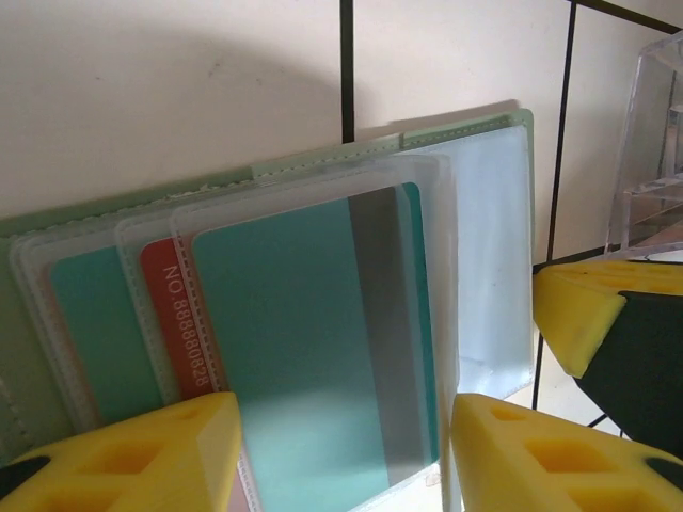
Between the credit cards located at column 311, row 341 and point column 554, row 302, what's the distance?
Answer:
Point column 554, row 302 lies at a distance from the credit cards located at column 311, row 341 of about 0.100 m.
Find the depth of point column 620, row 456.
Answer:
Point column 620, row 456 sits 0.064 m from the camera.
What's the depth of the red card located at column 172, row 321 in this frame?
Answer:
Along the camera's viewing axis, the red card located at column 172, row 321 is 0.084 m out.
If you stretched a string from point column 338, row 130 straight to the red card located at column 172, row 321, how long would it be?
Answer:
The red card located at column 172, row 321 lies at a distance from point column 338, row 130 of about 0.060 m.
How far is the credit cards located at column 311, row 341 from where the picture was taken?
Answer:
From the viewpoint of this photo, the credit cards located at column 311, row 341 is 0.099 m away.
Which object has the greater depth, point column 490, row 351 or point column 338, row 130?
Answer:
In terms of distance to the camera, between point column 490, row 351 and point column 338, row 130 the larger belongs to point column 490, row 351.
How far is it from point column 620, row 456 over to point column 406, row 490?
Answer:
The 3D distance between point column 620, row 456 and point column 406, row 490 comes to 0.102 m.
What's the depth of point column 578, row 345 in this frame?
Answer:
From the viewpoint of this photo, point column 578, row 345 is 0.140 m away.
